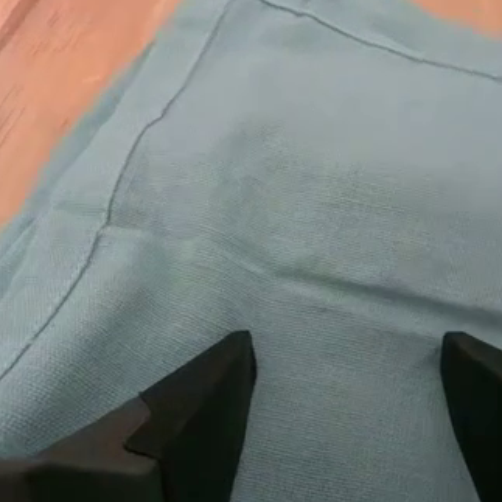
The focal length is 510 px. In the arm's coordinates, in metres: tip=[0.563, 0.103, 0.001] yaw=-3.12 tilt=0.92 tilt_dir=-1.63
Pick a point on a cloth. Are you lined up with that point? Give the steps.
Cloth: at (348, 184)
Spot straight below the gripper: (344, 369)
Offset right in the picture: about 0.002 m
Offset up in the picture: about 0.049 m
Picture right, in the arm's axes = (cos(yaw), sin(yaw)) = (cos(-3.12), sin(-3.12)) = (-1.000, -0.022)
Picture up, in the arm's axes = (-sin(yaw), cos(yaw)) = (0.022, -1.000)
Move = offset right * picture right + offset up * picture up = 0.002 * (-1.000, -0.022) + 0.049 * (0.022, -1.000) = (-0.001, -0.049) m
Target = tip + move = (0.563, 0.103) + (-0.001, -0.049) = (0.562, 0.054) m
Length of the move = sqrt((-0.001)^2 + (-0.049)^2) = 0.049 m
Lined up (within 0.02 m)? 0.049 >= 0.02, so no
